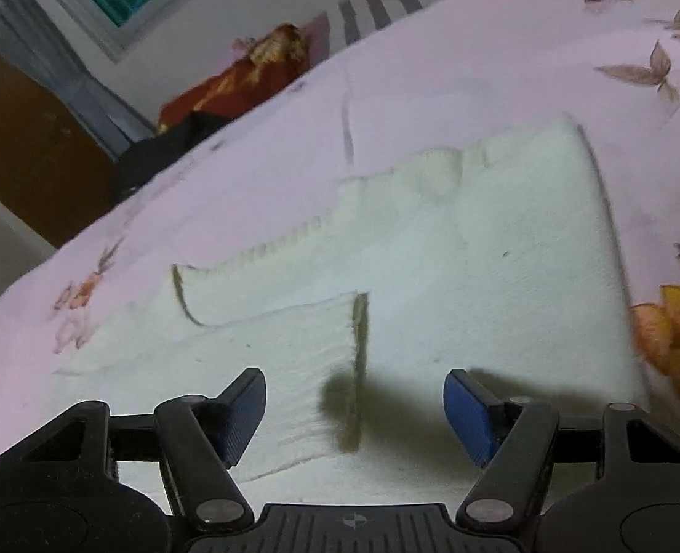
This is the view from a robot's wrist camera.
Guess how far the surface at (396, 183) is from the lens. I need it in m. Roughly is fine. 0.24 meters.
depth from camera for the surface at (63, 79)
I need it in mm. 1512 millimeters.
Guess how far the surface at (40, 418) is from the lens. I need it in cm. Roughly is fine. 34 centimeters.
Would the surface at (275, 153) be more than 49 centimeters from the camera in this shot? Nope.
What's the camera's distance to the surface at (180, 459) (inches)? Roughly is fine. 3 inches.
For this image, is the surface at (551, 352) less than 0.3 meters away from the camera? Yep.
